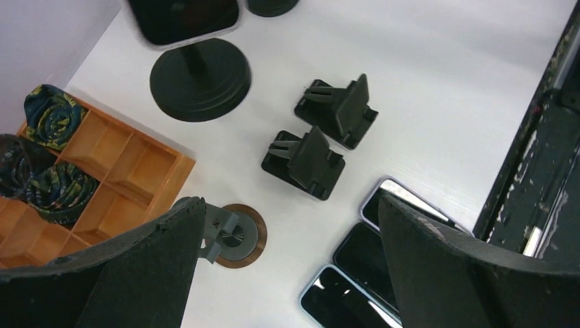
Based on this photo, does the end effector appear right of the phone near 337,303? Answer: no
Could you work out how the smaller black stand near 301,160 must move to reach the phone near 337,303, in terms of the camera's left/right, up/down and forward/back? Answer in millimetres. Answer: right 50, down 194, forward 47
